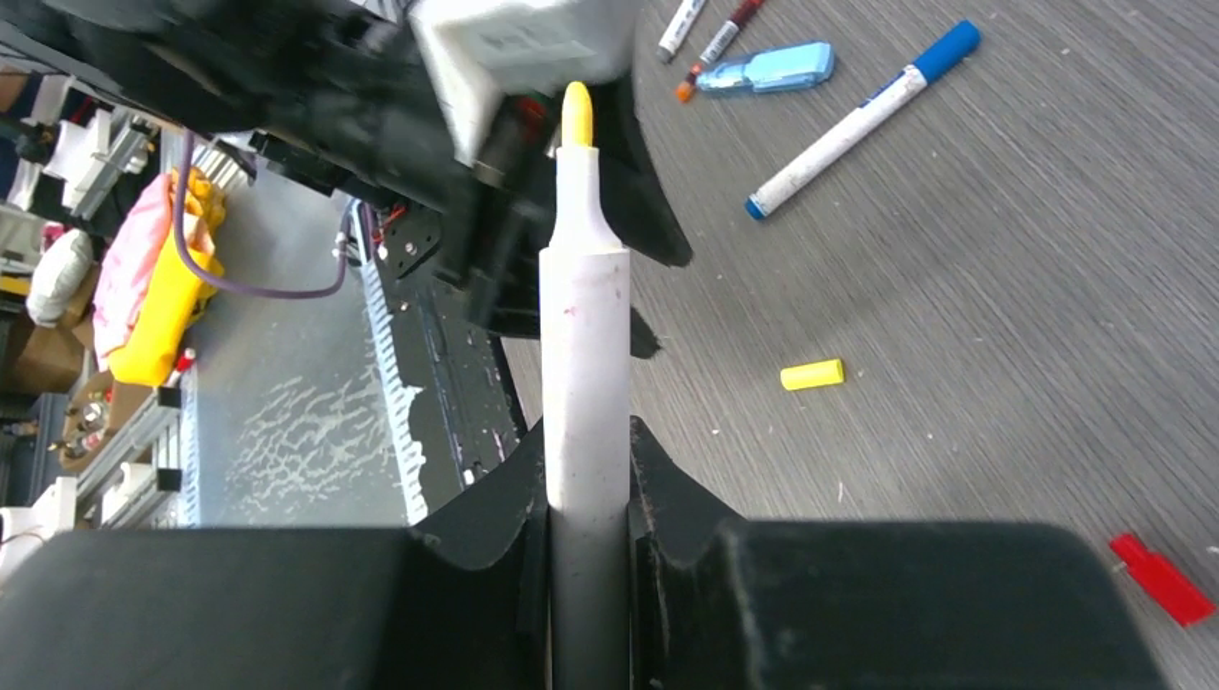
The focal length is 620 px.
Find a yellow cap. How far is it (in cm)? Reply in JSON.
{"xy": [814, 374], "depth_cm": 32.8}
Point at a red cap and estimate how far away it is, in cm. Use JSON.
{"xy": [1157, 575], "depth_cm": 23.3}
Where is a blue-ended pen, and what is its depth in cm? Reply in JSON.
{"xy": [953, 46], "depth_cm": 31.8}
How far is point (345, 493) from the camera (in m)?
0.548
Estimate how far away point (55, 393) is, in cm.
338.7
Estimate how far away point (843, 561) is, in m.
0.033
